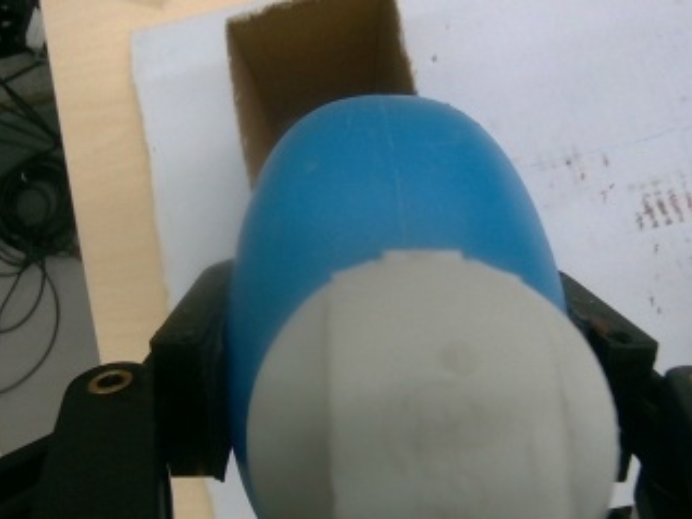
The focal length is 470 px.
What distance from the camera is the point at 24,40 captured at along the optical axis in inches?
42.16

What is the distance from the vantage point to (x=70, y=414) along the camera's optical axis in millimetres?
61

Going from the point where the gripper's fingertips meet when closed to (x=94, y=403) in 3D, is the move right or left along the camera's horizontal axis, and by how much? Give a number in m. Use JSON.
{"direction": "left", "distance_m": 0.041}

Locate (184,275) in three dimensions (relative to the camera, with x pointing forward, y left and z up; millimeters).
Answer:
(426, 148, -15)

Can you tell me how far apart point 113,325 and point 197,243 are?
11.8 cm

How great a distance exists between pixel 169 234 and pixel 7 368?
3.194ft

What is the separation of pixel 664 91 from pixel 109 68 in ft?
1.69

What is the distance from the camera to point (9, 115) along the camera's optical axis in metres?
1.09

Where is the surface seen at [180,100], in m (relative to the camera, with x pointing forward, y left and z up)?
(0.436, 0.156, 0.150)

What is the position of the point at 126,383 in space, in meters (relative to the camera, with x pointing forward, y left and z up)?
(0.068, 0.032, -0.018)

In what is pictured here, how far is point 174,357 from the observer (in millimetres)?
69

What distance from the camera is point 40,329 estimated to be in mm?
1094

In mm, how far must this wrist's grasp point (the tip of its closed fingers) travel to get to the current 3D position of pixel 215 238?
338

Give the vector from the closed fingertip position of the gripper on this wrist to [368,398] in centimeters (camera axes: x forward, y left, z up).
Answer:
(-6.3, 0.4, -0.8)

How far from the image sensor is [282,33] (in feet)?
0.94

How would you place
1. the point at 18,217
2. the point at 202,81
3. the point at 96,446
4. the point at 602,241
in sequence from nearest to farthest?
the point at 96,446 → the point at 602,241 → the point at 202,81 → the point at 18,217

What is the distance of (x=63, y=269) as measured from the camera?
3.585 ft

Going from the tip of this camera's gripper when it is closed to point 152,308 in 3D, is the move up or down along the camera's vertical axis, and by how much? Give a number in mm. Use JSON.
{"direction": "down", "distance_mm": 38}

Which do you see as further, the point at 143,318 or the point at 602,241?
the point at 143,318

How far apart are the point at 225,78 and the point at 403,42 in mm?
228

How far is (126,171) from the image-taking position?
0.45 m

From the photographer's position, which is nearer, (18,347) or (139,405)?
(139,405)

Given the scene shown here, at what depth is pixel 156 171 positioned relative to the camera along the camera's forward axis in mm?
434

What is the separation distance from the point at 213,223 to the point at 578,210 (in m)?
0.32

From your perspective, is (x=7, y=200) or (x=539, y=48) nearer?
(x=539, y=48)

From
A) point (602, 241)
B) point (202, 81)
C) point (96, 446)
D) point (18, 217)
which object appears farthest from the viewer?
point (18, 217)

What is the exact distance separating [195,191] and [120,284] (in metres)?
0.12
